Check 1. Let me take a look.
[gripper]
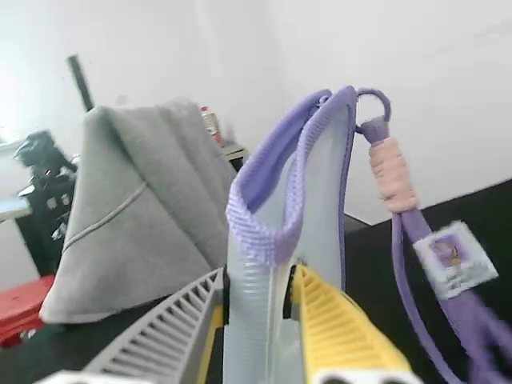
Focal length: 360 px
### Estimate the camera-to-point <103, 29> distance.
1.79 metres.

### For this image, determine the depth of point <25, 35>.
1.78 metres.

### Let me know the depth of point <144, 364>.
0.10 metres.

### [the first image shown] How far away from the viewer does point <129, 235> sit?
0.44 metres.

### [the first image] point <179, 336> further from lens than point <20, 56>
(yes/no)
No.

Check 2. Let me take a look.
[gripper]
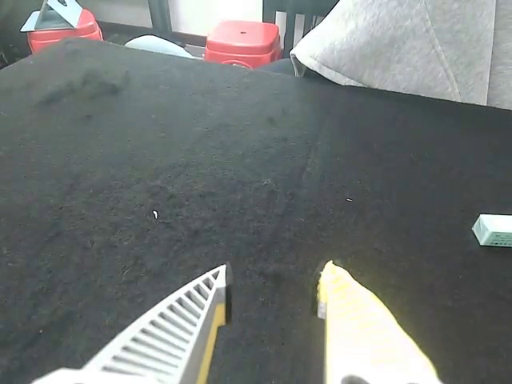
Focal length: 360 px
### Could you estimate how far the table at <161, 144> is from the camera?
0.31 metres.

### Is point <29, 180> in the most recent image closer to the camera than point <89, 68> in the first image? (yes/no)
Yes.

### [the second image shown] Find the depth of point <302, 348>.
0.20 metres.

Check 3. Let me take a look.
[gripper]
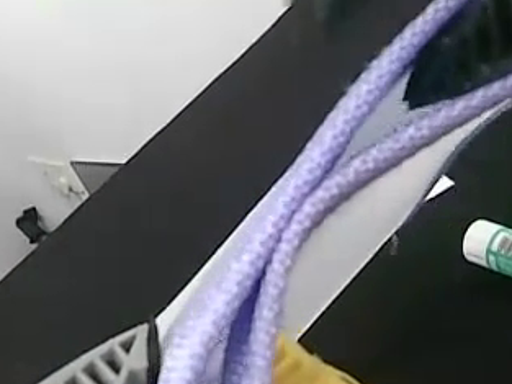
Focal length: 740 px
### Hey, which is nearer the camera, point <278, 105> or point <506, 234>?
Point <506, 234>.

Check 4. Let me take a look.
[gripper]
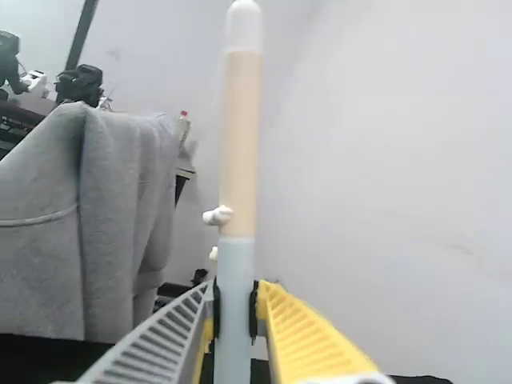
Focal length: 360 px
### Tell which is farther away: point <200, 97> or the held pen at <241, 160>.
Point <200, 97>.

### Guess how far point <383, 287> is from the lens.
0.79 metres.

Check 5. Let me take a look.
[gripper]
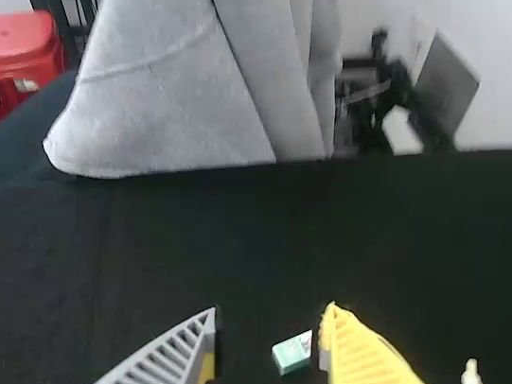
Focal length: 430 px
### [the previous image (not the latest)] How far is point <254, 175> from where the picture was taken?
0.14 metres.

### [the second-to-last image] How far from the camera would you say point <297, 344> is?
0.10 metres.

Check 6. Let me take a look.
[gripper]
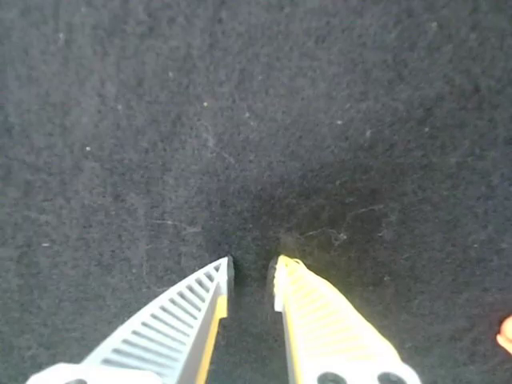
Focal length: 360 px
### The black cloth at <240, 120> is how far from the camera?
0.11 metres.

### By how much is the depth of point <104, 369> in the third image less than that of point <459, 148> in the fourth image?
0.61 metres.

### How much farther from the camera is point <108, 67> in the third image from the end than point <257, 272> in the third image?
1.50 metres.

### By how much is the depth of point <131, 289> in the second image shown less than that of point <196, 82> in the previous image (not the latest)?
0.12 metres.

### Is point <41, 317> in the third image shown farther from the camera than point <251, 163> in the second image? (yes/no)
Yes.

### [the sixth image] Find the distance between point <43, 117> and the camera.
0.12 metres.

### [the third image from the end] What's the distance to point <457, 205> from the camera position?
0.69 metres.

